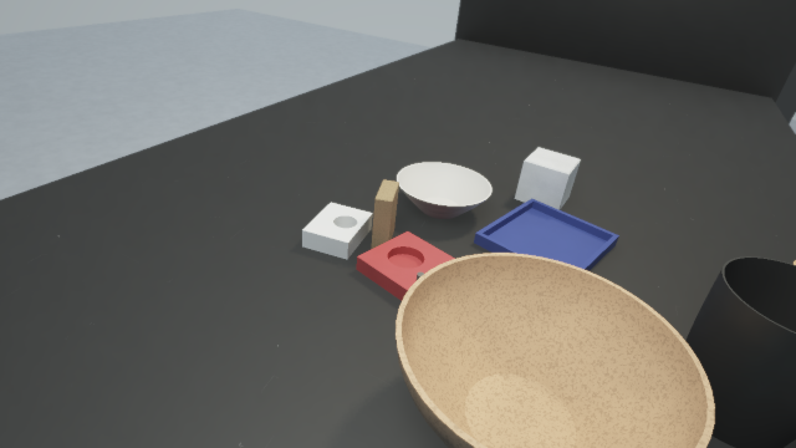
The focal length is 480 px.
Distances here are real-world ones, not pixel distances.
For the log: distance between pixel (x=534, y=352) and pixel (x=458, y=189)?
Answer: 26.4 centimetres.
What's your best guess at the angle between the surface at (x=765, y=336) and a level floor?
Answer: 90°.
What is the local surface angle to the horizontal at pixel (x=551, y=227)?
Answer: 0°.
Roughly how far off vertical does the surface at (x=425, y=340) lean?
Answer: 35°.
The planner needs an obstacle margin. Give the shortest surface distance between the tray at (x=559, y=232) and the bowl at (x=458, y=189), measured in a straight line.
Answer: 2.4 centimetres.
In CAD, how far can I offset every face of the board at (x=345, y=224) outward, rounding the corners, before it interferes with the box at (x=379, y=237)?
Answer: 0.8 centimetres.
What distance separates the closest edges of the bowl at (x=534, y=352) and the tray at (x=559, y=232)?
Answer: 9.1 centimetres.
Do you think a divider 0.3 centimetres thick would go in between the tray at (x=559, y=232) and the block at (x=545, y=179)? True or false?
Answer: True.
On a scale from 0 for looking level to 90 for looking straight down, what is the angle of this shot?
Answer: 31°.
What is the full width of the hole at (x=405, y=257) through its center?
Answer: 3.5 centimetres.
